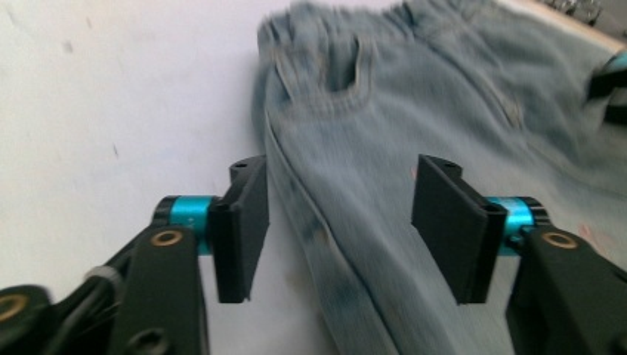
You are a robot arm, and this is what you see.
Input: Give me the direct distance from the point at (463, 324) to the point at (261, 110). Give it in cm. Say it as you would aloud.
Output: sixteen centimetres
Input: Is the point at (540, 185) or is the point at (463, 324) the farther one from the camera?
Output: the point at (540, 185)
Input: Tell me how far it is between the point at (507, 49) and the point at (540, 185). Give it in cm. Say it as you would aloud.
Output: sixteen centimetres
Input: Under 10 centimetres from the camera, the point at (56, 98)? True or false?
Output: false
Input: What's the z-distance of the point at (261, 110) from the camera (cm)? Say it as you would aloud.
Output: twenty-one centimetres
Input: For this image, determine the depth of the point at (70, 246). Give it in cm. Say it as you would aloud.
Output: thirteen centimetres
Input: Depth estimate for the point at (150, 126), please. Give it in cm. Say it as you would aloud.
Output: eighteen centimetres
